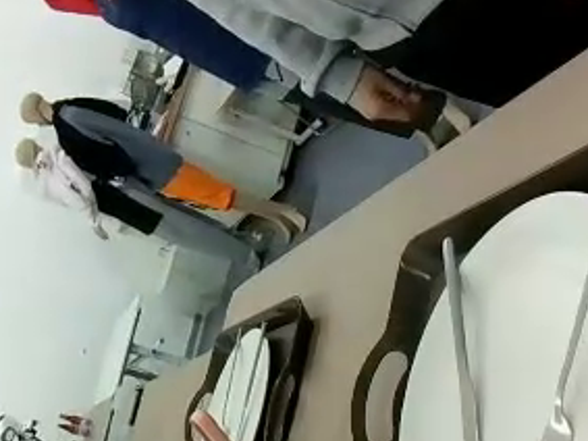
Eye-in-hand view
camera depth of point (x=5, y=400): 452.4cm
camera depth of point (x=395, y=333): 65.1cm
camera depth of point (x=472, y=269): 56.7cm
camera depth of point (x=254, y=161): 423.5cm
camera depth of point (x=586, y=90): 54.8cm
